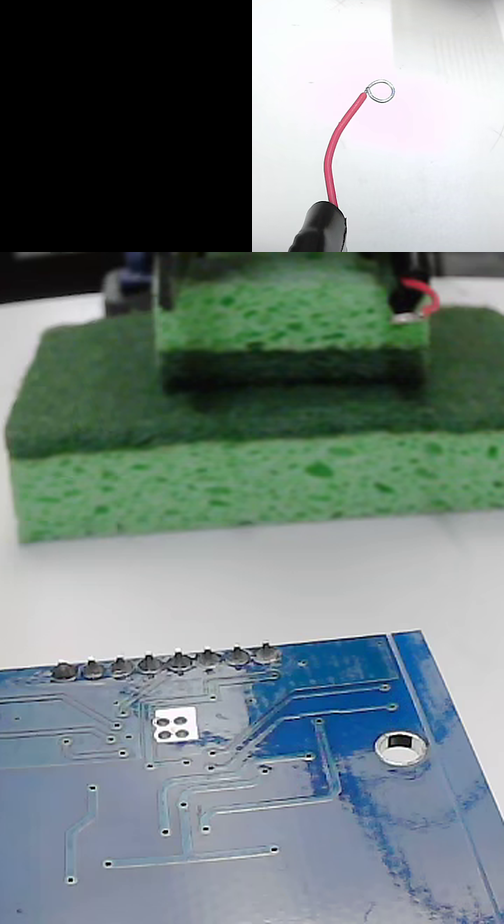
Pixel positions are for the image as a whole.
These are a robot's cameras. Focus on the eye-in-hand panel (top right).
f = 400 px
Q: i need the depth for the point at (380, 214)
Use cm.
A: 23.6 cm.
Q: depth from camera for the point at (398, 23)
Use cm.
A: 30.2 cm.
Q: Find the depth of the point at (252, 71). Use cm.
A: 27.8 cm.
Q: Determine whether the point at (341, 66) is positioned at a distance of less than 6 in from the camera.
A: No.
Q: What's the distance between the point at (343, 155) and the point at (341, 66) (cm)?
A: 6.9 cm.
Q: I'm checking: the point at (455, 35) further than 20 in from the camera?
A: No.
